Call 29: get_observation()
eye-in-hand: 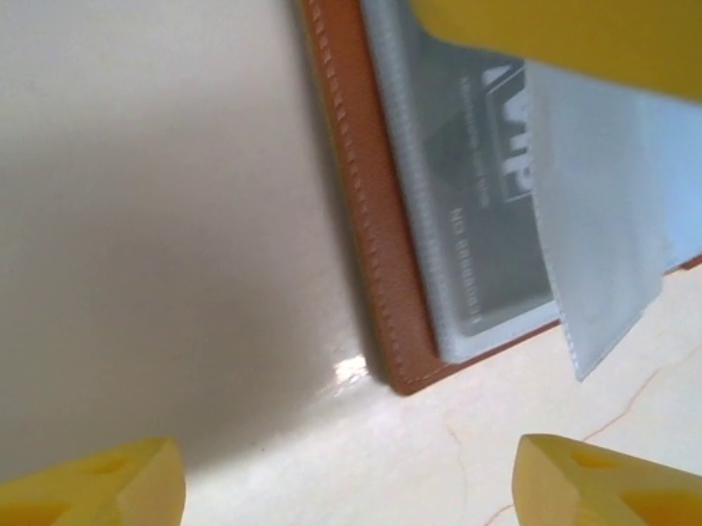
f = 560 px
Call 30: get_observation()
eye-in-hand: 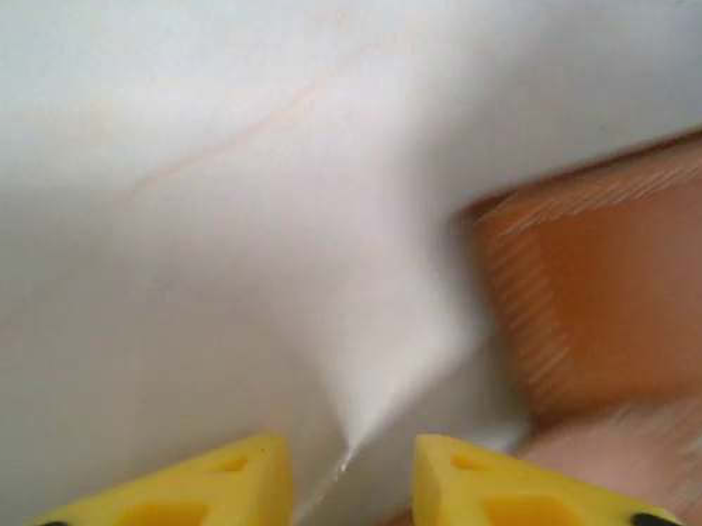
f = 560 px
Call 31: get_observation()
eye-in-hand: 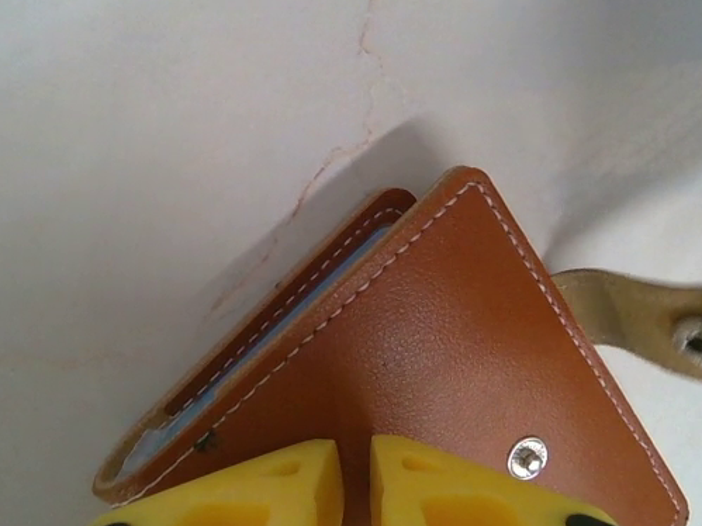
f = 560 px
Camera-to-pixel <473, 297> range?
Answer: About 9.7 centimetres
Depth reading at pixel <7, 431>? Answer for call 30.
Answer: About 7.4 centimetres
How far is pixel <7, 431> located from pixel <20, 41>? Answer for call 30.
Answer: About 5.3 centimetres
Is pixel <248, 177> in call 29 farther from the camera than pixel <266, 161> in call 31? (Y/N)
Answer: Y
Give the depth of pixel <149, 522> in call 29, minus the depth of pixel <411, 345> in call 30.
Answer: -3.0 centimetres
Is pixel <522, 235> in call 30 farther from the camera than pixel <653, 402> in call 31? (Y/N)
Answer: N
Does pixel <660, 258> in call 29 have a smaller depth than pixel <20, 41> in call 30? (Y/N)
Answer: N
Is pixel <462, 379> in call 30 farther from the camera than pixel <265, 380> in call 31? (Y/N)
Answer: Y
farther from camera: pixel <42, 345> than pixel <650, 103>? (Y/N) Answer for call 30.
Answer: N
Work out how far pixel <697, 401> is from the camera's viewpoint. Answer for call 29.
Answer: About 18.7 centimetres
